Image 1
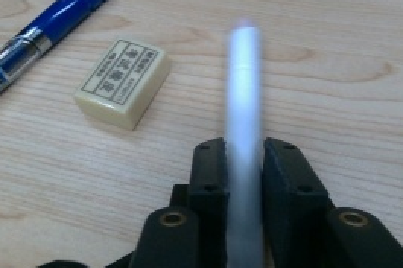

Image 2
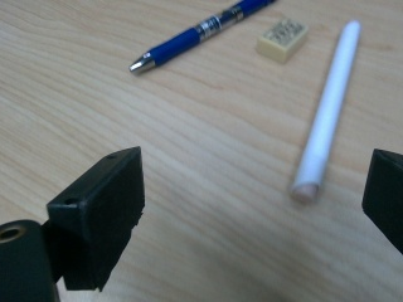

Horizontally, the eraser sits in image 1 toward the left.
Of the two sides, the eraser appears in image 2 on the right.
